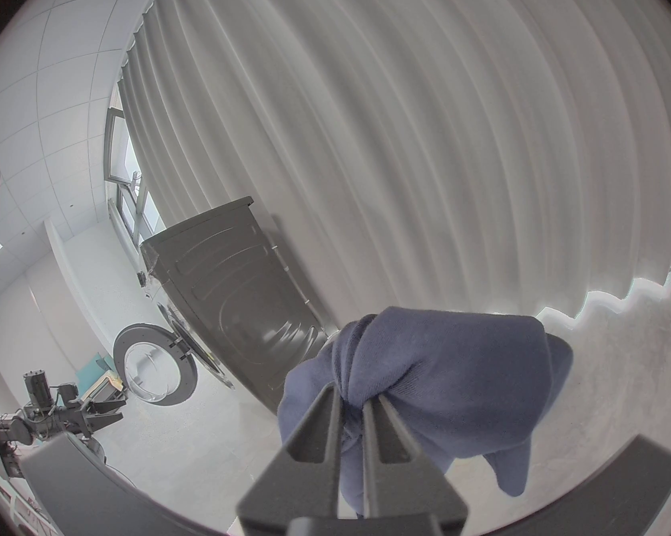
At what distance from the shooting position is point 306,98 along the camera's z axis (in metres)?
0.616

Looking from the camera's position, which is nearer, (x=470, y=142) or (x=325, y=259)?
(x=470, y=142)

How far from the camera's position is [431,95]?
1.413 ft

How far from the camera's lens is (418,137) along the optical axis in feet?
1.559

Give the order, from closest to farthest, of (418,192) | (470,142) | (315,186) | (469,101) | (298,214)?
1. (469,101)
2. (470,142)
3. (418,192)
4. (315,186)
5. (298,214)

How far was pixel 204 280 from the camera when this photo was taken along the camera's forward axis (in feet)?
1.756

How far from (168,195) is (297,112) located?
1211mm

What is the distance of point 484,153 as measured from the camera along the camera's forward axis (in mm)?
449

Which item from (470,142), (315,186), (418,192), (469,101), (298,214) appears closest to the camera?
(469,101)

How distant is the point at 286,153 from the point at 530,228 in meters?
0.826

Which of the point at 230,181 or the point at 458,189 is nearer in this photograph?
the point at 458,189

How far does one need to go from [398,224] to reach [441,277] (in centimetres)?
26.3

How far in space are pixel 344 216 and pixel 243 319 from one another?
499mm

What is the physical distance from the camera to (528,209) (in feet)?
1.431

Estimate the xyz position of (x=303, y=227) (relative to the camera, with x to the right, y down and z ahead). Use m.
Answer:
(-0.138, -0.174, 0.885)

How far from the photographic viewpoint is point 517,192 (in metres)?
0.429

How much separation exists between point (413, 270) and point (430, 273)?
0.069m

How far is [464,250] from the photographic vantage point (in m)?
0.575

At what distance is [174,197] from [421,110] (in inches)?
60.25

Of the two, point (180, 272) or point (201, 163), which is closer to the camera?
point (180, 272)

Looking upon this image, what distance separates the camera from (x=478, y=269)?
598 millimetres

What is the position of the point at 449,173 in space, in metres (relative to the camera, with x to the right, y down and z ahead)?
(0.315, -0.268, 0.503)

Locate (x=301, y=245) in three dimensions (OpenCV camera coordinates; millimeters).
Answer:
(-150, -100, 902)
